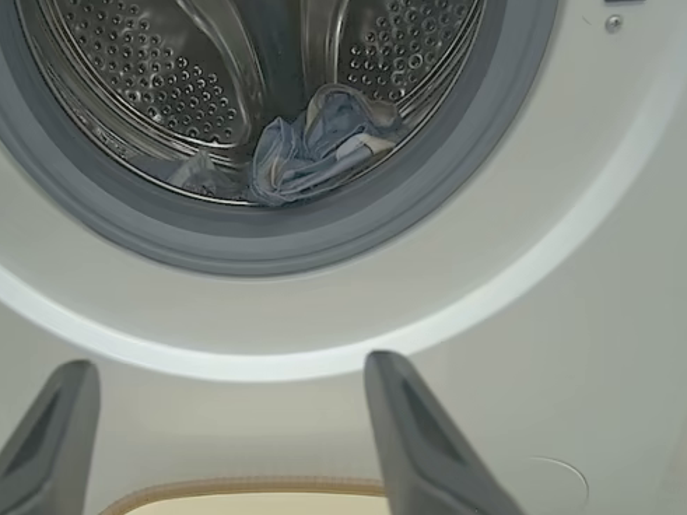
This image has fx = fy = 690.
Query: how far away is point (438, 344) from the camera in this shot
[cm] Roughly is fine.
Result: Around 51 cm
Query: Depth of point (270, 406) from the viewer, in cm? Roughly is fine.
Result: Around 53 cm
Query: Guess how far point (346, 333) is from the lens. [cm] Roughly is fine.
Result: Around 51 cm
Query: Measured from the camera, is point (560, 39) farther than point (448, 267)?
Result: No
Query: Could you work out the distance between point (500, 255) and point (346, 333), in cm? Roughly is fine.
Result: Around 12 cm
Query: Not the pixel distance, the real one: how far is point (448, 267) from point (586, 59), in cm? Roughly is fine.
Result: Around 15 cm
